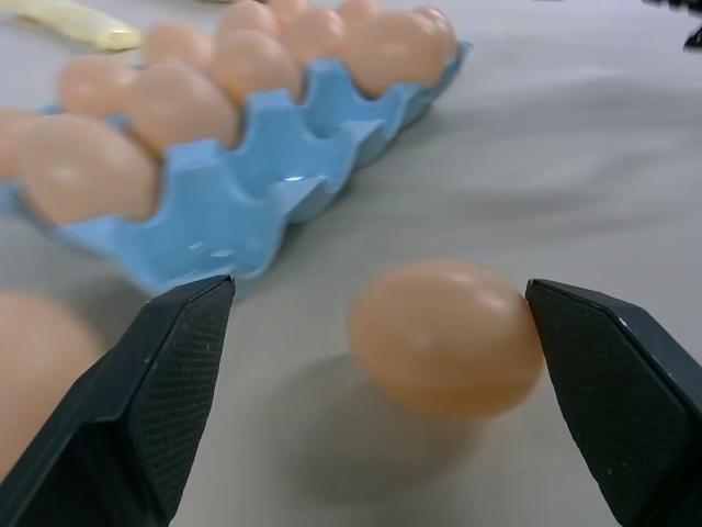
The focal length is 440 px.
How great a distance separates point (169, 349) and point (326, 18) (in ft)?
0.735

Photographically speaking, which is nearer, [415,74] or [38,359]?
[38,359]

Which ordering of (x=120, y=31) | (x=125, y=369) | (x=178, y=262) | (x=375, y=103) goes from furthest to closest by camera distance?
(x=120, y=31) → (x=375, y=103) → (x=178, y=262) → (x=125, y=369)

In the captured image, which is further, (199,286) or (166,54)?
(166,54)

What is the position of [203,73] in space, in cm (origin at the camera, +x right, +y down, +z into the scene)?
(-6.7, -8.8, 19.6)

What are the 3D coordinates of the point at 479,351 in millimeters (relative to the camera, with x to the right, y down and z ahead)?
(27, 18, 92)

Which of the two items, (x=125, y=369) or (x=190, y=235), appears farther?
(x=190, y=235)

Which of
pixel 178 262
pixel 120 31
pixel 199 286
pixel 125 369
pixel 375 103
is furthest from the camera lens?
pixel 120 31

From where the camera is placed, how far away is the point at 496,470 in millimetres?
106

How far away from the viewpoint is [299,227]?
0.613 ft

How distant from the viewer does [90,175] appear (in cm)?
14.5

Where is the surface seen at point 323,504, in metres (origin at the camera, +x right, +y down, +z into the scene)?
(-0.007, 0.058, 0.104)

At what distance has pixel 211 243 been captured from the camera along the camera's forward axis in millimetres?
151

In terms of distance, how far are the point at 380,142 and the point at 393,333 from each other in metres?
0.133

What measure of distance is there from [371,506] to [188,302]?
67mm

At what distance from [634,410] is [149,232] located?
0.142 metres

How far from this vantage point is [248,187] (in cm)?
16.8

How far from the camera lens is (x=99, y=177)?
14.6 centimetres

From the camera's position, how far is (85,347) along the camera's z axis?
0.105 metres

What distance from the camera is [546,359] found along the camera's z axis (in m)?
0.094

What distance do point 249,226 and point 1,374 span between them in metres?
0.081

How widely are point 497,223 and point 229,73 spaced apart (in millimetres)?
134

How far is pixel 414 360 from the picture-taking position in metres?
0.095
